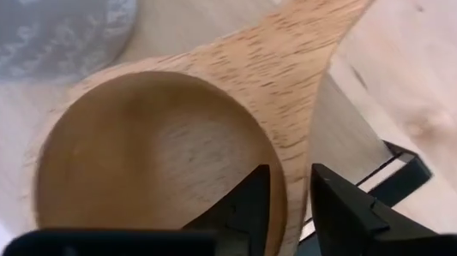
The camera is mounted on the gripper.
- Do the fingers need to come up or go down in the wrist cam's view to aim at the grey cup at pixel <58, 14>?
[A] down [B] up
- B
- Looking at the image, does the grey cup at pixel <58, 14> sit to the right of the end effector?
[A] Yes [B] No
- B
